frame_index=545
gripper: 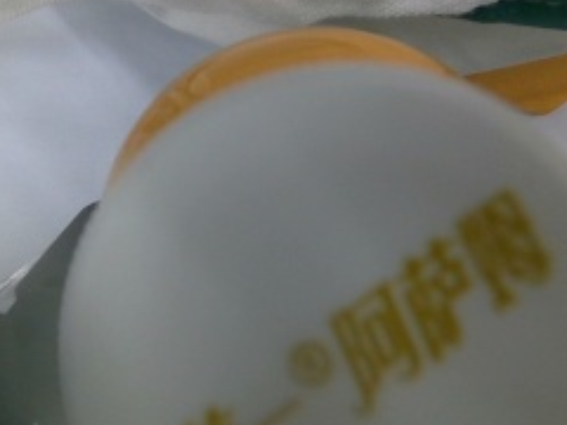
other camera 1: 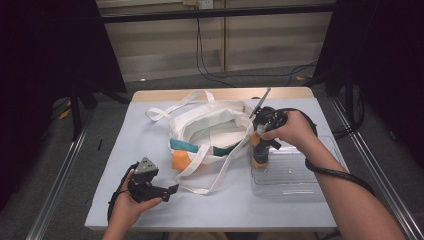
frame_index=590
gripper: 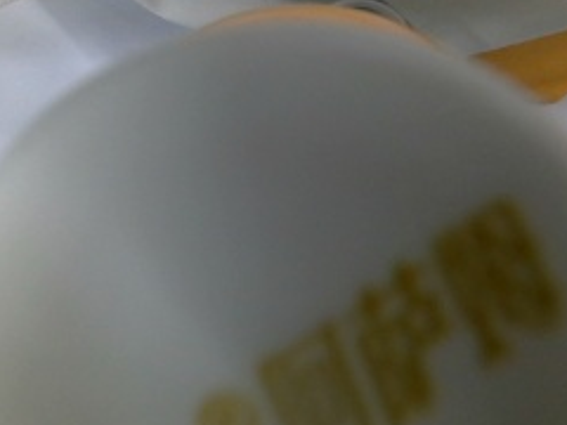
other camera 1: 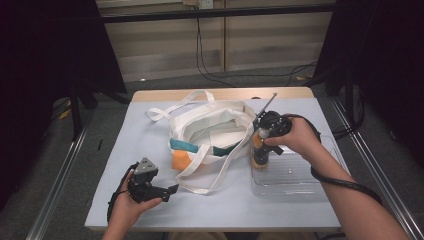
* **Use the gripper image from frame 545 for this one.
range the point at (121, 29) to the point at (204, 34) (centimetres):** 5.0
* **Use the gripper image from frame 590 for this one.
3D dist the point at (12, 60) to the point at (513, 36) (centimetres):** 17.4
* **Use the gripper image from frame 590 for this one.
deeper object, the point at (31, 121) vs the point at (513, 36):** point at (31, 121)
